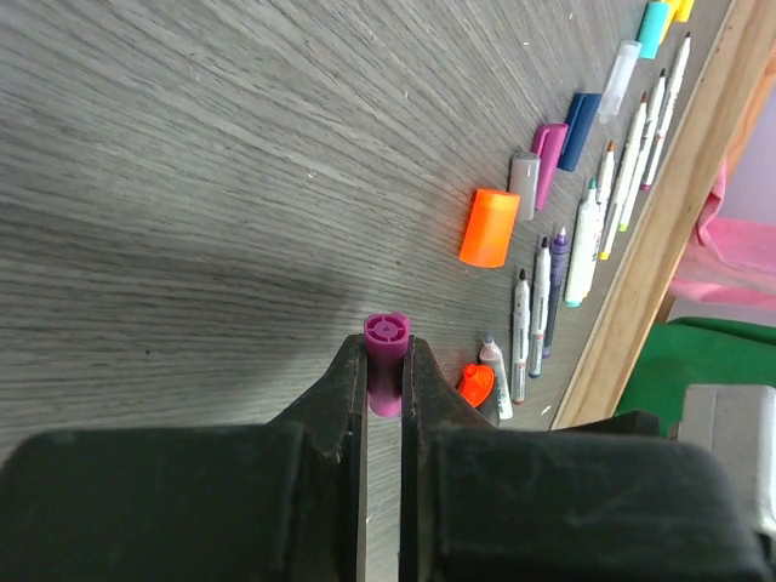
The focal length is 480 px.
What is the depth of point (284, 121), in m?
0.112
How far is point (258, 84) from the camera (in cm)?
10.3
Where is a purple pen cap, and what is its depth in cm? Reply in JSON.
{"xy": [386, 330], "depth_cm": 12.9}
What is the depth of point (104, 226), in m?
0.089
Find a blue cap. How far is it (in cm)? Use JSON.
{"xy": [583, 109], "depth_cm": 24.3}
